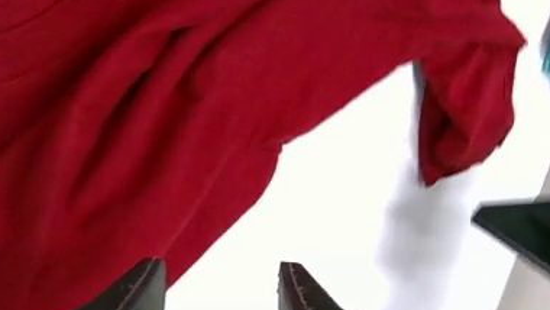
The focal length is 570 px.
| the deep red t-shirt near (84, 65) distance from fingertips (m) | 0.142 |
